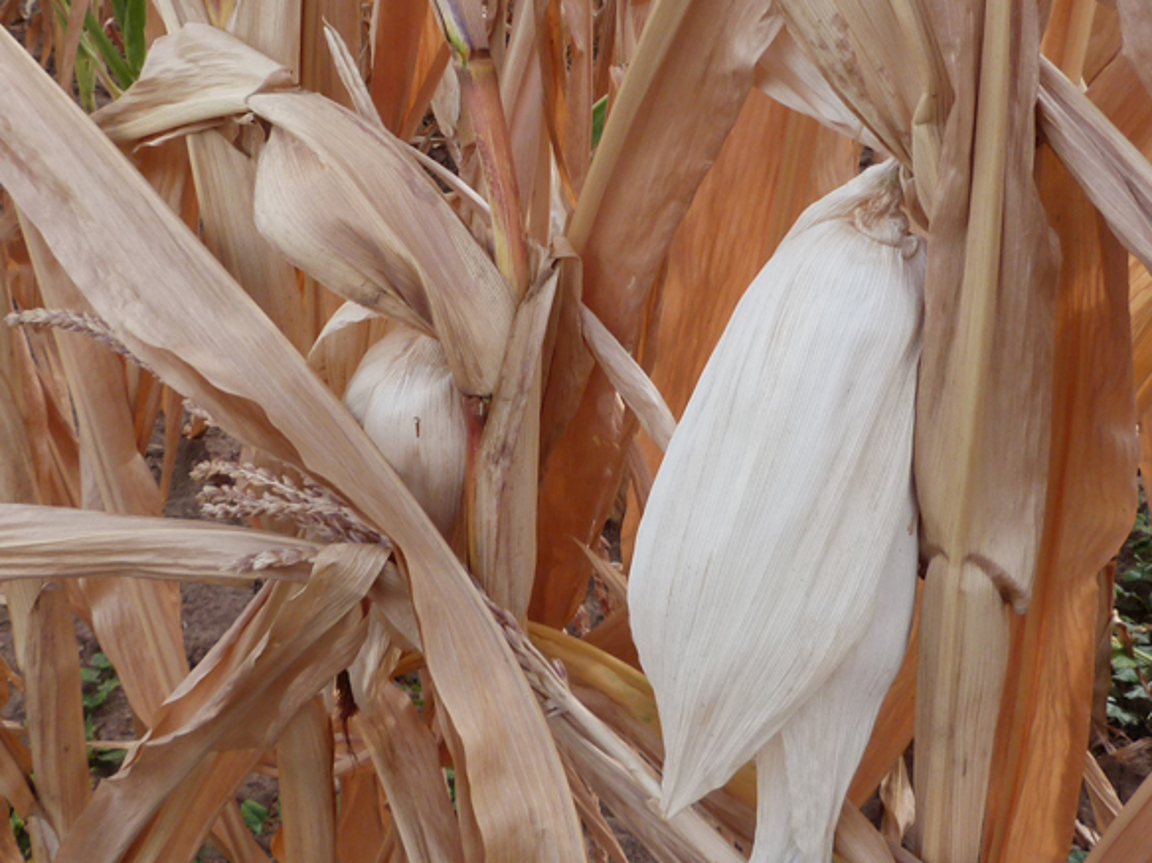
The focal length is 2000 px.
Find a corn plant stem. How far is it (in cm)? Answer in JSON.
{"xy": [496, 164], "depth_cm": 78.0}
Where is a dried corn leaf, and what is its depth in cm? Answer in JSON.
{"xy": [93, 548], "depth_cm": 82.4}
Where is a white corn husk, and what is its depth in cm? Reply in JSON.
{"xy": [789, 532], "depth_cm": 67.1}
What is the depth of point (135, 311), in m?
0.786
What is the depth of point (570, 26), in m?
1.069
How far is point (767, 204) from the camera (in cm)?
94.1
